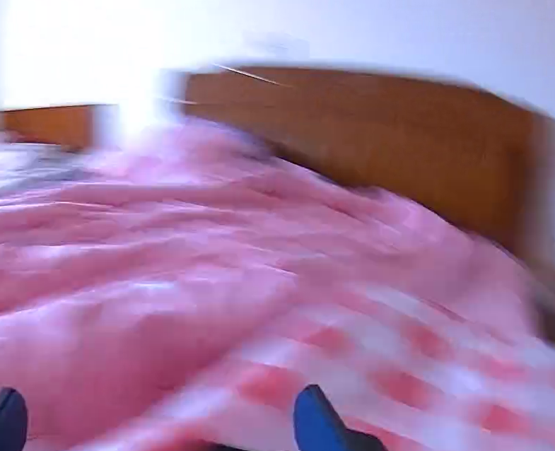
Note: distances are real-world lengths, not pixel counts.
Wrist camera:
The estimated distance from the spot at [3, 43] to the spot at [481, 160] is 337 centimetres.
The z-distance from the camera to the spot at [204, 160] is 146 centimetres.
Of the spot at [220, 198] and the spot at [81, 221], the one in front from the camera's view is the spot at [81, 221].
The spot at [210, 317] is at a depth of 52 centimetres.
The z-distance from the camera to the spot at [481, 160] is 152 centimetres.
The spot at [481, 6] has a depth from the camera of 152 centimetres.
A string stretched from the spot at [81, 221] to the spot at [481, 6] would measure 172 centimetres.
